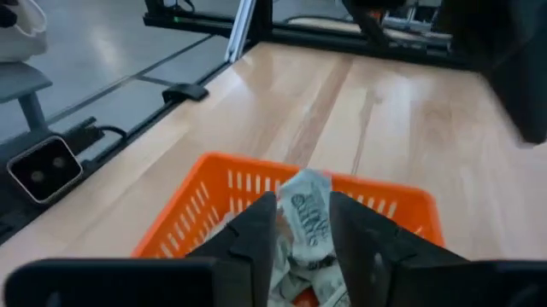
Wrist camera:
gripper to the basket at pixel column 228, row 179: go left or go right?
From what I can see, left.
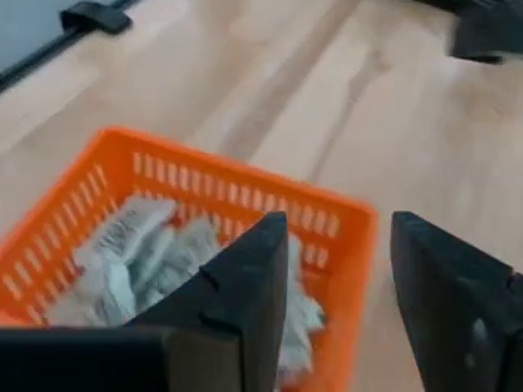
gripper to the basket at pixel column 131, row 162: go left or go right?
From what I can see, left.
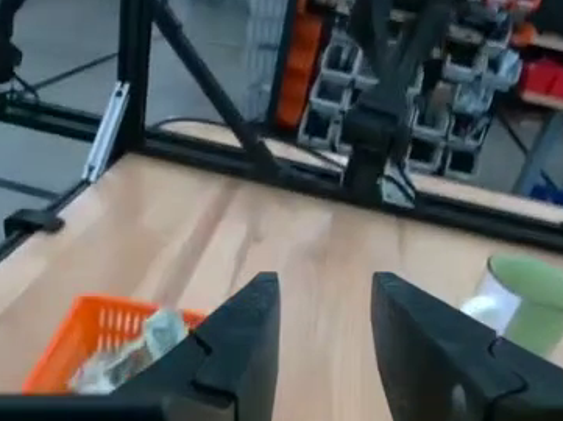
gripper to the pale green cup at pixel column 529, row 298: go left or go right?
From what I can see, right.
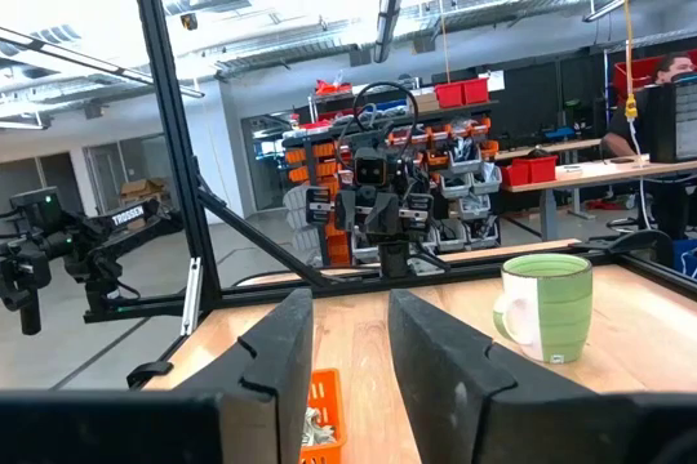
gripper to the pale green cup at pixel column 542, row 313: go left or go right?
From what I can see, right.
